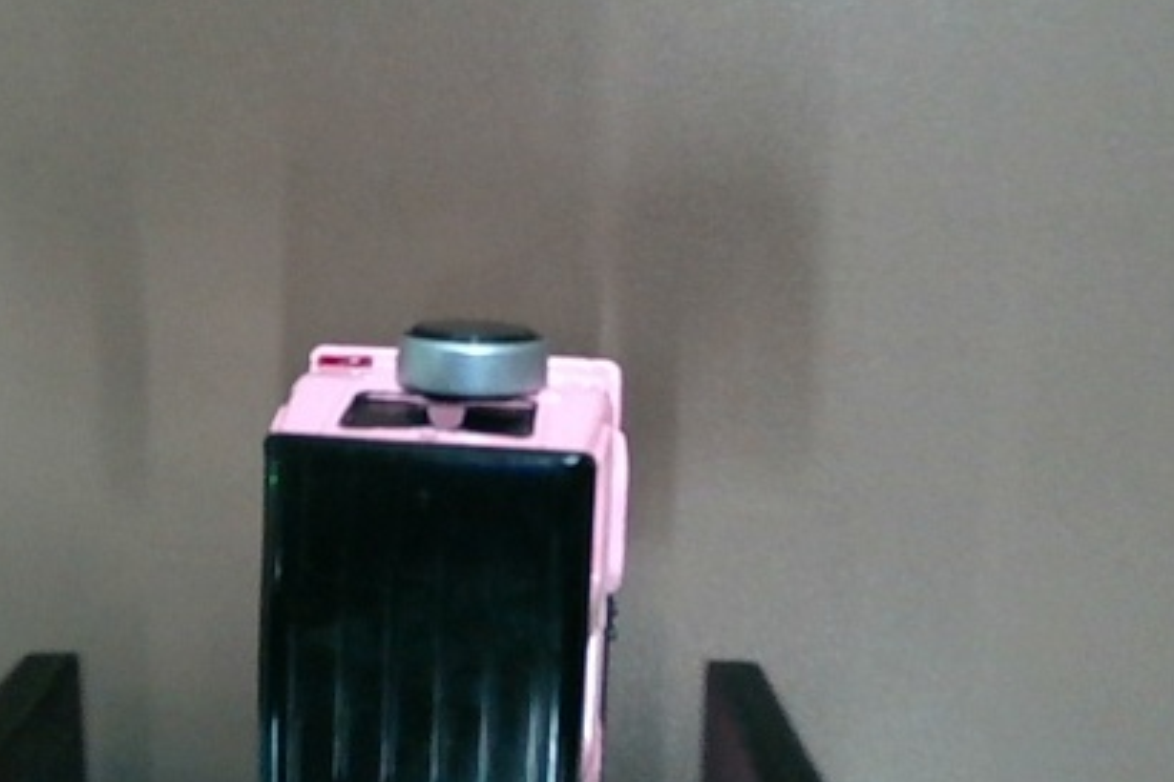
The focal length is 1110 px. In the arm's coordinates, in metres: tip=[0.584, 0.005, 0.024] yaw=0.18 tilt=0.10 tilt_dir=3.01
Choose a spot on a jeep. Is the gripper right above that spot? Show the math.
Jeep: at (396, 740)
Where the gripper would land: (403, 688)
Offset right in the image ~ 0.003 m
Offset up in the image ~ 0.007 m, ignoring height (the point only appears below the landing spot because of the viewpoint)
Image right, in the arm's axes = (cos(yaw), sin(yaw)) = (cos(0.18), sin(0.18)) = (0.984, 0.179)
Image up, in the arm's axes = (-sin(yaw), cos(yaw)) = (-0.179, 0.984)
Move = offset right * image right + offset up * image up = 0.003 * (0.984, 0.179) + 0.007 * (-0.179, 0.984) = (0.002, 0.007) m
Goal = tip + move = (0.584, 0.005) + (0.002, 0.007) = (0.586, 0.012) m
Distance to move = sqrt(0.002**2 + 0.007**2) = 0.007 m
Lined up (within 0.02 m)? 0.007 < 0.02, so yes
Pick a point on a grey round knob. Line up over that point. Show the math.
Grey round knob: at (473, 353)
Where the gripper would land: (403, 688)
Offset right in the image ~ 0.013 m
Offset up in the image ~ 0.053 m
Image right, in the arm's axes = (cos(yaw), sin(yaw)) = (cos(0.18), sin(0.18)) = (0.984, 0.179)
Image up, in the arm's axes = (-sin(yaw), cos(yaw)) = (-0.179, 0.984)
Move = offset right * image right + offset up * image up = 0.013 * (0.984, 0.179) + 0.053 * (-0.179, 0.984) = (0.003, 0.054) m
Goal = tip + move = (0.584, 0.005) + (0.003, 0.054) = (0.587, 0.059) m
Distance to move = sqrt(0.003**2 + 0.054**2) = 0.054 m
Lined up before the move (within 0.02 m)? 0.054 >= 0.02, so no
